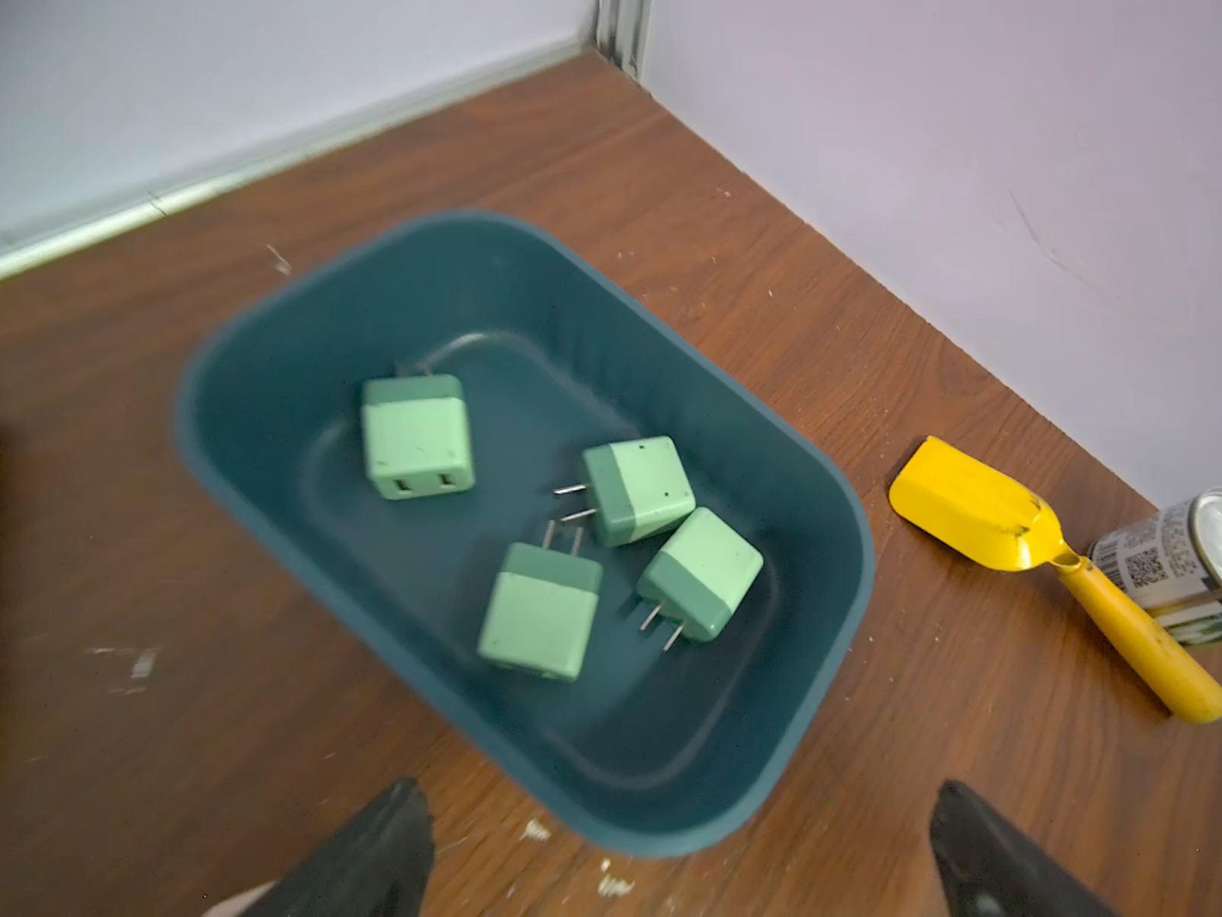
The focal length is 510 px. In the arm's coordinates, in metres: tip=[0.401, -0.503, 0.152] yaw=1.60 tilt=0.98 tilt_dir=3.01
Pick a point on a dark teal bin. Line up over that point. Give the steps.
Dark teal bin: pixel (256, 373)
Spot straight below the gripper: (597, 794)
Error right in the picture: about -0.142 m
Error up in the picture: about 0.130 m
Picture right, in the arm's axes = (cos(yaw), sin(yaw)) = (cos(1.60), sin(1.60)) = (-0.029, 1.000)
Picture up, in the arm's axes = (-sin(yaw), cos(yaw)) = (-1.000, -0.029)
Move = error right * picture right + error up * picture up = -0.142 * (-0.029, 1.000) + 0.130 * (-1.000, -0.029) = (-0.126, -0.146) m
New position = tip + move = (0.401, -0.503) + (-0.126, -0.146) = (0.275, -0.649) m
Distance to move = sqrt((-0.126)^2 + (-0.146)^2) = 0.193 m
Lined up before the move (within 0.02 m)? 0.193 >= 0.02, so no
